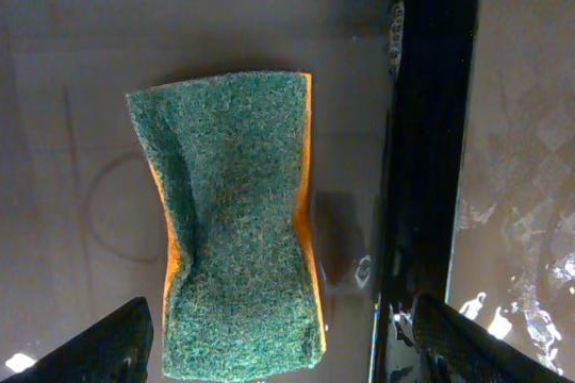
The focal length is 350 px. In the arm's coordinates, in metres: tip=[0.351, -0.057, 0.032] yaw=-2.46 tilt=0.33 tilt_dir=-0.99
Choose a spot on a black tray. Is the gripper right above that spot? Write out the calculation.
Black tray: at (40, 160)
Where the gripper would land: (280, 293)
Error right in the image ~ -0.086 m
Error up in the image ~ 0.040 m
Image right, in the arm's axes = (cos(yaw), sin(yaw)) = (cos(-2.46), sin(-2.46)) = (-0.777, -0.630)
Image up, in the arm's axes = (-sin(yaw), cos(yaw)) = (0.630, -0.777)
Move = error right * image right + error up * image up = -0.086 * (-0.777, -0.630) + 0.040 * (0.630, -0.777) = (0.092, 0.023) m
New position = tip + move = (0.351, -0.057) + (0.092, 0.023) = (0.443, -0.034) m
Distance to move = sqrt(0.092**2 + 0.023**2) = 0.095 m
Lined up (within 0.02 m)? 0.095 >= 0.02, so no
